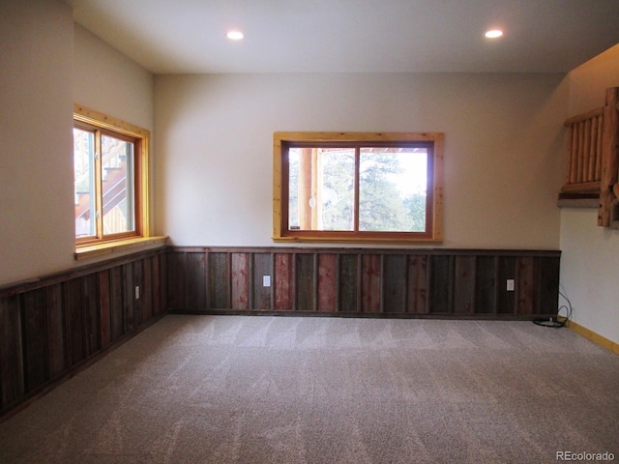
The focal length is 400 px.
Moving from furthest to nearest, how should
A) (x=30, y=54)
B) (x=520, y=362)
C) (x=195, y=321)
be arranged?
(x=195, y=321) → (x=520, y=362) → (x=30, y=54)

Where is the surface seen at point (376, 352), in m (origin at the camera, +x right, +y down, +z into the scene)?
(0.61, 1.08, 3.64)

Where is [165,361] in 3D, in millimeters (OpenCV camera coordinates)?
(-1204, 1082, 3391)

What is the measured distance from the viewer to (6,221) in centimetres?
253

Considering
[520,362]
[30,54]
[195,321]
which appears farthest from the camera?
[195,321]

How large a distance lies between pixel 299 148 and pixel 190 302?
7.47 feet

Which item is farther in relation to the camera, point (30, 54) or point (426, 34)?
point (426, 34)

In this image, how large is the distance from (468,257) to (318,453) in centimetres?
328

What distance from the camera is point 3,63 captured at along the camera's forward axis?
2486 millimetres

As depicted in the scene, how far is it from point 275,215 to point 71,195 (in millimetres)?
2202

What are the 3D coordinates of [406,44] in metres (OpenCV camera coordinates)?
(0.92, -1.77, 3.82)

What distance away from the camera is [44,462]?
2049mm

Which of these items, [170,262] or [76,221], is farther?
[170,262]

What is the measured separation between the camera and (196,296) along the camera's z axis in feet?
16.0

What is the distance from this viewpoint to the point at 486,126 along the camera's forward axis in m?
4.67

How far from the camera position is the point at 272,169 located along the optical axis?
15.8 ft

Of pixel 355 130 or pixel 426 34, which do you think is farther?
pixel 355 130

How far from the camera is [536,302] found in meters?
4.70

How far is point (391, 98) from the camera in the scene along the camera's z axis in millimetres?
4684

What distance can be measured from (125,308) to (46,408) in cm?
139

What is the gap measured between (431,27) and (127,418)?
371cm

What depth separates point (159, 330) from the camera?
4.26 m

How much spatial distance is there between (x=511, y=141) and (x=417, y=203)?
4.15 feet
